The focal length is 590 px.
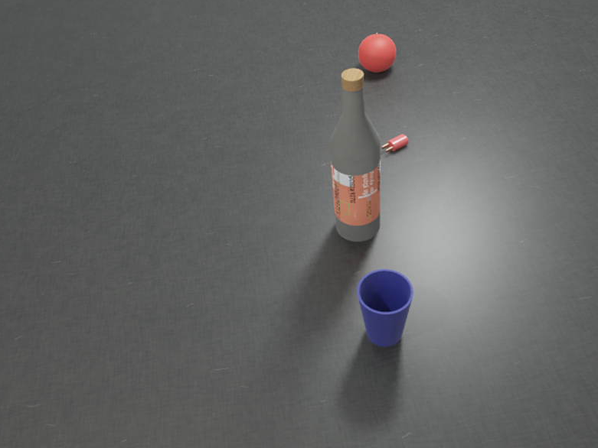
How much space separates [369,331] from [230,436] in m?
0.237

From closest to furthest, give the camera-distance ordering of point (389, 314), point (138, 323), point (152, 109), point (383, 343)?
1. point (389, 314)
2. point (383, 343)
3. point (138, 323)
4. point (152, 109)

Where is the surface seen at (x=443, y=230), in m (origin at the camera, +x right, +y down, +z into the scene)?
(0.243, 0.011, 0.987)

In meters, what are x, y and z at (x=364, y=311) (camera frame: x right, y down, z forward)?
(0.088, 0.119, 0.795)

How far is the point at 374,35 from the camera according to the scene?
4.235ft

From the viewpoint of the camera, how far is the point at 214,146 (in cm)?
120.2

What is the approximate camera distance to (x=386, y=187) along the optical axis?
1.071 meters

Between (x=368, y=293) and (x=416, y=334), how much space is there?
99 mm

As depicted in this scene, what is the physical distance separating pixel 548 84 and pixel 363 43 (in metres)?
0.401

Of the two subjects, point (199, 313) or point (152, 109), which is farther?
point (152, 109)

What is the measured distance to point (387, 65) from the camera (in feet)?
4.240

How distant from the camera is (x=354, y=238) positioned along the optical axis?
98.5cm

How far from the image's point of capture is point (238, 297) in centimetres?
93.3

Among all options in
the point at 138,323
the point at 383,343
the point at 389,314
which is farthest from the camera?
the point at 138,323

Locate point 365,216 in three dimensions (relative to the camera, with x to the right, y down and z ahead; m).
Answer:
(0.107, -0.012, 0.947)

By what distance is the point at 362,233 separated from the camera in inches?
38.37

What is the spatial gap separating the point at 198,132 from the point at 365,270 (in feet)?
1.671

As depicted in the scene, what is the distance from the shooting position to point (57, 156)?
1231 millimetres

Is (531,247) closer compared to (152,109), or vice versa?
(531,247)

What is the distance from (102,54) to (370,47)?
70.0cm

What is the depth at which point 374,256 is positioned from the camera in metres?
0.963

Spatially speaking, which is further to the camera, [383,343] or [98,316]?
[98,316]

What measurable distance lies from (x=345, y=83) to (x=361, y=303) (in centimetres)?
29.6
